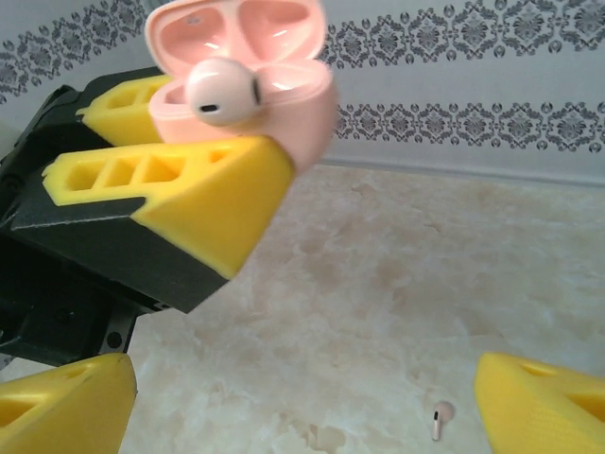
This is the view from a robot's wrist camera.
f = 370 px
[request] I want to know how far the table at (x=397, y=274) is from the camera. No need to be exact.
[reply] 48 cm
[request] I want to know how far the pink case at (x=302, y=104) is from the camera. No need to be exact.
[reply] 9 cm
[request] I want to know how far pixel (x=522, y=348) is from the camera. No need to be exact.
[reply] 37 cm
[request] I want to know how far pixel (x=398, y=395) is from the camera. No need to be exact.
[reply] 37 cm
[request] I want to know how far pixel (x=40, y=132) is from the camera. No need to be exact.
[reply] 12 cm
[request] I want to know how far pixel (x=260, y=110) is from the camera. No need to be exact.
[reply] 9 cm
